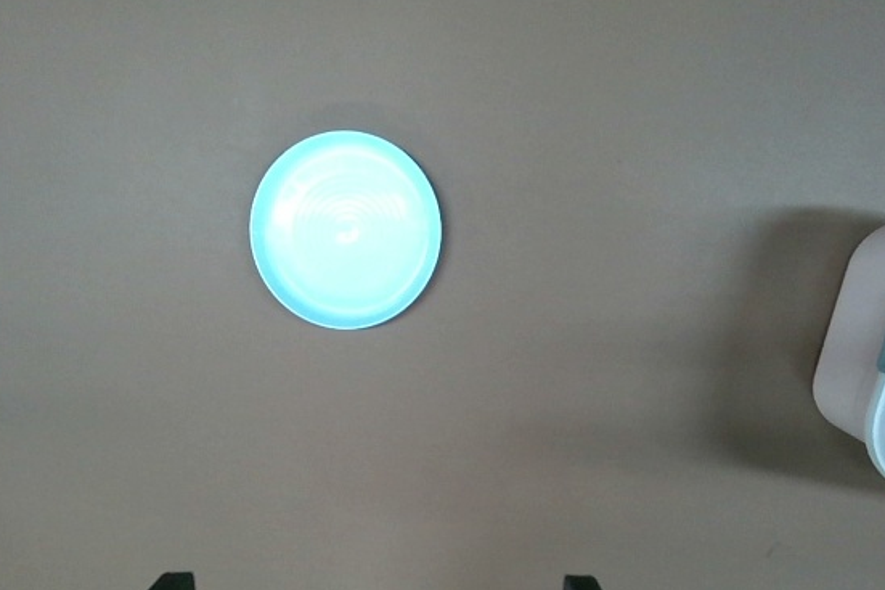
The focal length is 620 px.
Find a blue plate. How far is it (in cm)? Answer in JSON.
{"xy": [346, 216], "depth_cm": 59.9}
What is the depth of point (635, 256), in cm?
59.1
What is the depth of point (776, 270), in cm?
58.3
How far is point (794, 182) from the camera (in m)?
0.567
